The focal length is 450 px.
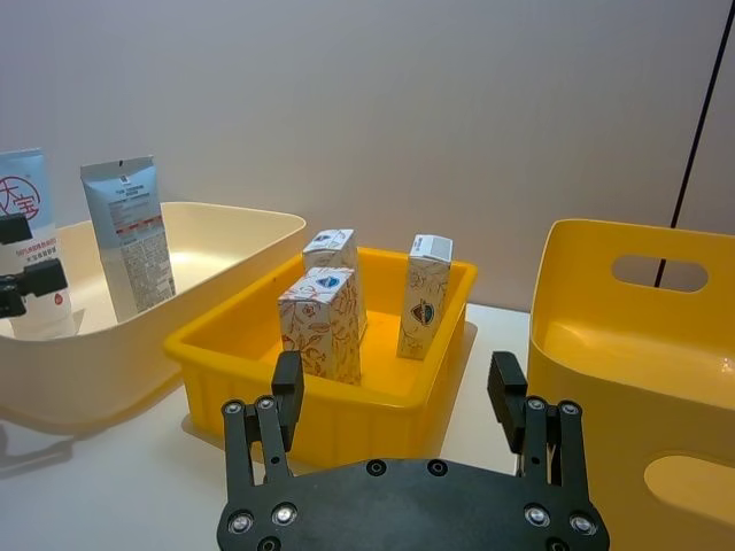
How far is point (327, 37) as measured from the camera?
48.6 cm

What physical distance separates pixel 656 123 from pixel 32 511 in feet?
1.831

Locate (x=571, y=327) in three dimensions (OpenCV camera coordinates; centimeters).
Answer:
(20.9, 5.4, 46.6)

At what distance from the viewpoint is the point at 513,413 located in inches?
5.86

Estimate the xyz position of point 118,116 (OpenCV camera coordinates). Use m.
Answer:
(-0.354, -0.225, 0.632)

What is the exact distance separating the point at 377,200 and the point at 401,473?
1.447 feet

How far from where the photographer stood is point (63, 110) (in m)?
0.666

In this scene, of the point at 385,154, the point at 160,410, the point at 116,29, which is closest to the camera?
the point at 160,410

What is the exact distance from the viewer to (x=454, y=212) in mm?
506

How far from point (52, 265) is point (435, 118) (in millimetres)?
371

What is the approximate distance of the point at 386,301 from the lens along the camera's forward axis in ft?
1.606

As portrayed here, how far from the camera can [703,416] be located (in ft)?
0.583

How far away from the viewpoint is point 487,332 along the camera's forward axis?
1.552 feet

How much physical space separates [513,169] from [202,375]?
358 mm

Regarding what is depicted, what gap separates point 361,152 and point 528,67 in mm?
195

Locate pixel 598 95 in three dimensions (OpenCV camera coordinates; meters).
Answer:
(0.214, -0.168, 0.418)

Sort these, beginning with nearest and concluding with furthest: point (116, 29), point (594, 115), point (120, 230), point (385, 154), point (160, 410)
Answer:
point (160, 410), point (120, 230), point (594, 115), point (385, 154), point (116, 29)

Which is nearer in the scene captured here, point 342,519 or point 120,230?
point 342,519

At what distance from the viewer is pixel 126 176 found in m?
0.368

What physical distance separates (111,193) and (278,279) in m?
0.153

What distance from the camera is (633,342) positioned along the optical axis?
44.4cm

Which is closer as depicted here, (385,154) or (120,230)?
(120,230)

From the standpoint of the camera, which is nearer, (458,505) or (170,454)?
(458,505)
